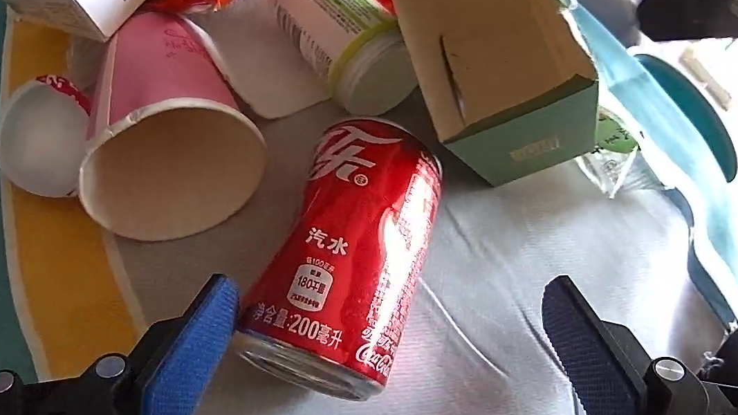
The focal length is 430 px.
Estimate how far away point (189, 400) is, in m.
0.078
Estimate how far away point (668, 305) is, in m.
0.210
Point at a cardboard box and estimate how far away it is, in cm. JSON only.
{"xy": [489, 44], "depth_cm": 14.5}
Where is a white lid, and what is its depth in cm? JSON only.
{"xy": [40, 142], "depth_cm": 15.1}
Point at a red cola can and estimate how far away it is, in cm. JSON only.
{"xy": [351, 265], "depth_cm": 12.2}
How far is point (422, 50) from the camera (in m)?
0.158
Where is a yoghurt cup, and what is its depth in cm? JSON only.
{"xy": [337, 31], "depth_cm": 19.9}
